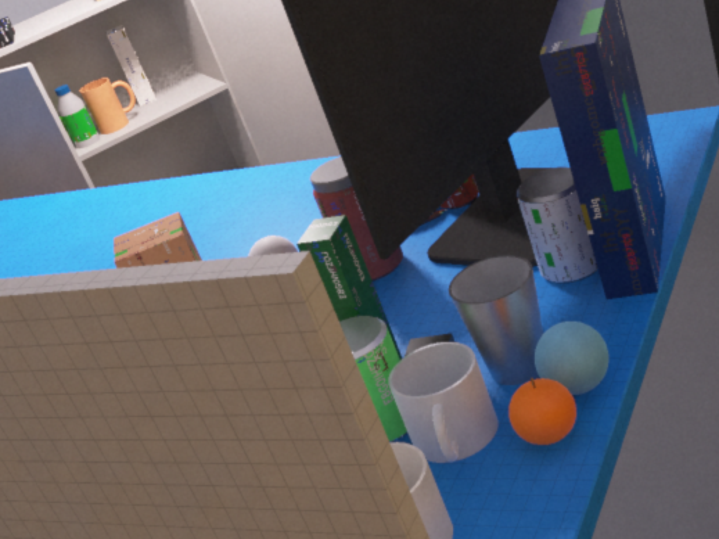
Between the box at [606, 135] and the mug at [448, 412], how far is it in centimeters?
31.0 centimetres
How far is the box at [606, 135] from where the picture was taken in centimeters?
109.6 centimetres
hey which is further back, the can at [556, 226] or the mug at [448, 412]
The can
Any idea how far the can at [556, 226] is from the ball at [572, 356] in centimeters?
21.8 centimetres
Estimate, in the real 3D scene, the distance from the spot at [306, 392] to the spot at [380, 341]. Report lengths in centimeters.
45.8 centimetres
